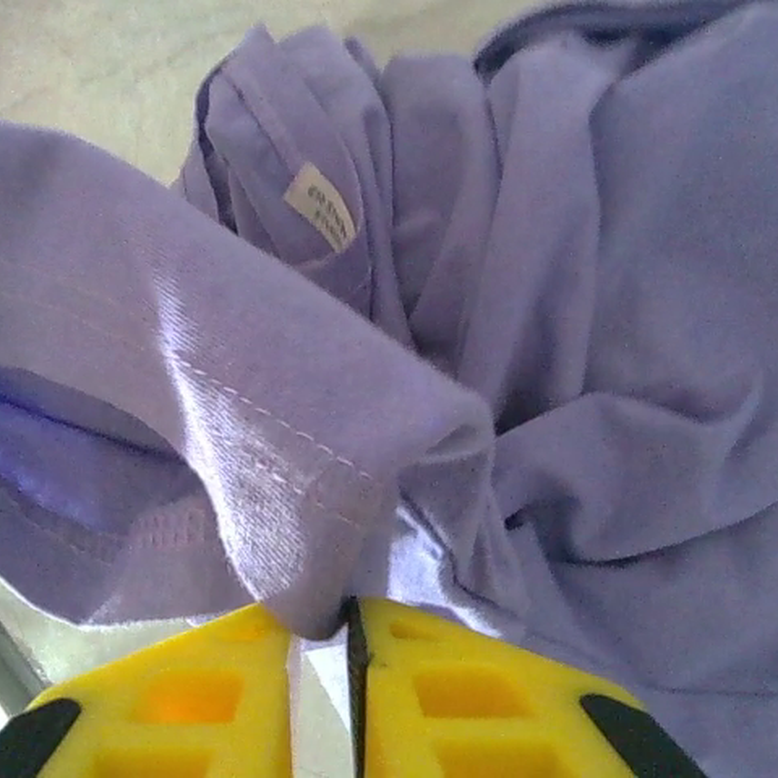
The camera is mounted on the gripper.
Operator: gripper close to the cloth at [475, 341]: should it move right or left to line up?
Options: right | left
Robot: right
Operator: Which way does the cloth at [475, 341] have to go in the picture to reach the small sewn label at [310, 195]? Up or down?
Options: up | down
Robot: up
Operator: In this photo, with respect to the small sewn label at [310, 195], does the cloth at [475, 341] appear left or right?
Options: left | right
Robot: right
